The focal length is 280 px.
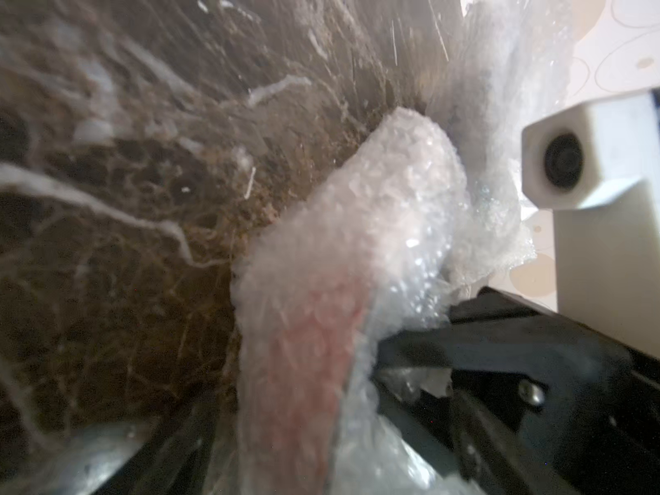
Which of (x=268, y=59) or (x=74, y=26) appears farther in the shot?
(x=268, y=59)

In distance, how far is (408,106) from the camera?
0.23 metres

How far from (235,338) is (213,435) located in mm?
31

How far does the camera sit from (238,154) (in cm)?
10.3

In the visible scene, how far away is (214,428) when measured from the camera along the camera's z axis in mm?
97

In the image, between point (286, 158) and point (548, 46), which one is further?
point (548, 46)

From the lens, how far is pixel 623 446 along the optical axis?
7.6 centimetres

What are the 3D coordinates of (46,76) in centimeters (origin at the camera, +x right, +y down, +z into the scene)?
(-6.4, -3.6, 6.2)

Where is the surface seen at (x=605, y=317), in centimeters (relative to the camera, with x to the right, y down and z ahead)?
(10.0, 2.3, 10.0)

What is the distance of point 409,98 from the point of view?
0.23 meters

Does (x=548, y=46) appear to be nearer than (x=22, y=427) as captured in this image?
No

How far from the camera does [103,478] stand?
0.07m

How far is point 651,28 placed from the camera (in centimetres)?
36.8

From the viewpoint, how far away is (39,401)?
64mm

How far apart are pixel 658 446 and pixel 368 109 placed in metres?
0.18

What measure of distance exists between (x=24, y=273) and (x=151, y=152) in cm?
4.0

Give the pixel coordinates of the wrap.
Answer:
(323, 279)

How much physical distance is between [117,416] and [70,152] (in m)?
0.07
